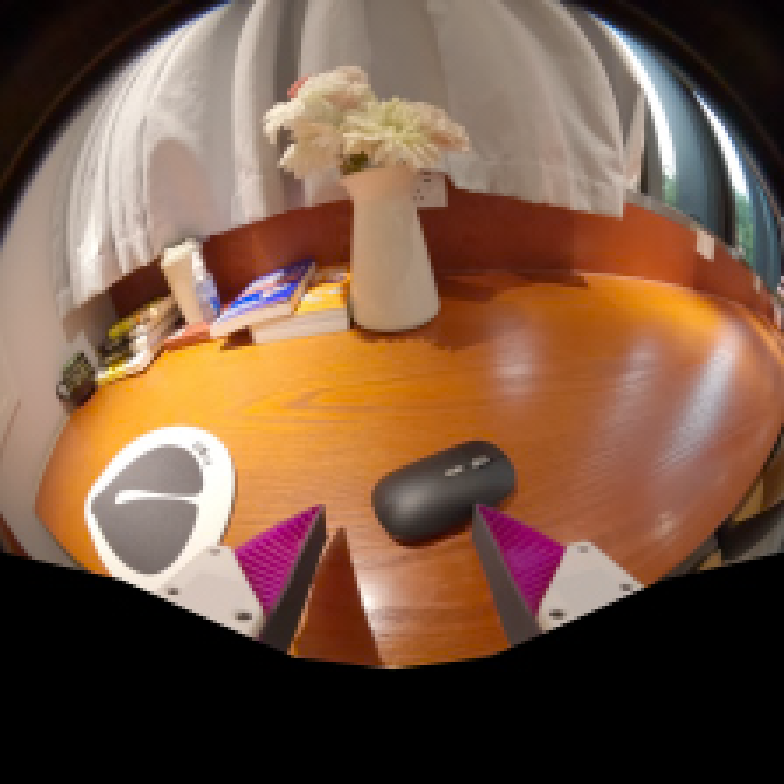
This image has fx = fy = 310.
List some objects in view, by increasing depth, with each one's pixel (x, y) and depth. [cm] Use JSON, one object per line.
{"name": "black computer mouse", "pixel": [435, 495], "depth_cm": 18.8}
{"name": "white vase", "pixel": [393, 288], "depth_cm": 37.7}
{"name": "yellow book", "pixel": [323, 306], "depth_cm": 41.7}
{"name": "blue book", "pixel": [278, 292], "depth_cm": 43.3}
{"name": "white wall socket", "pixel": [428, 190], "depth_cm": 43.8}
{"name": "small clear bottle", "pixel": [208, 299], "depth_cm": 44.7}

